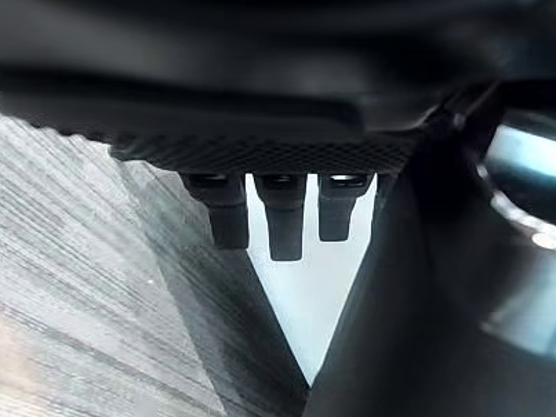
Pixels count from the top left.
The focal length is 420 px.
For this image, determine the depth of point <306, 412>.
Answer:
10.4 cm.
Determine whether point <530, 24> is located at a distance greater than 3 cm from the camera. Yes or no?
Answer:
Yes.
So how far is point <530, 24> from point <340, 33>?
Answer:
2.3 cm.
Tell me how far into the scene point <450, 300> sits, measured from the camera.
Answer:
6.2 cm.
